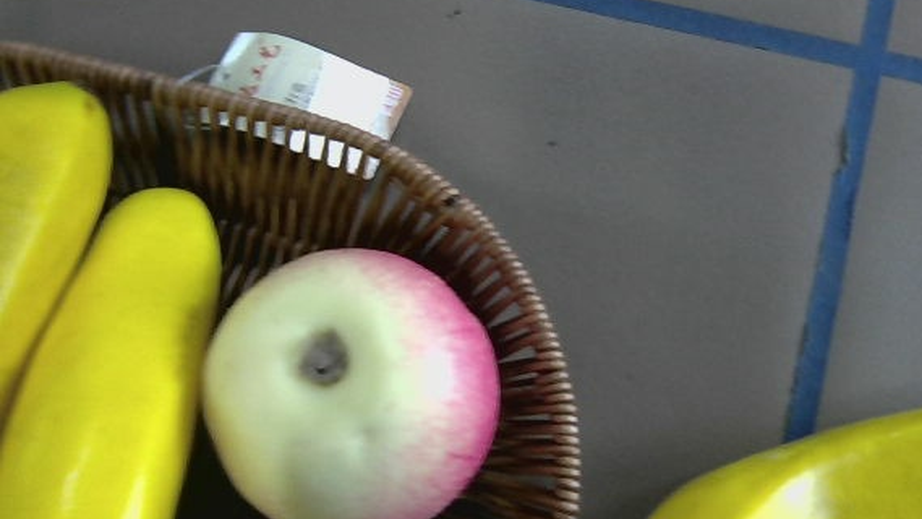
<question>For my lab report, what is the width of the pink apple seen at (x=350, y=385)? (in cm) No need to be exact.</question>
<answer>Approx. 7 cm</answer>
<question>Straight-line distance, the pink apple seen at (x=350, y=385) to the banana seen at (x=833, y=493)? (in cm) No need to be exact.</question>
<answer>Approx. 15 cm</answer>
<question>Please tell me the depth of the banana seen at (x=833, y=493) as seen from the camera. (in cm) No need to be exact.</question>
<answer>Approx. 22 cm</answer>
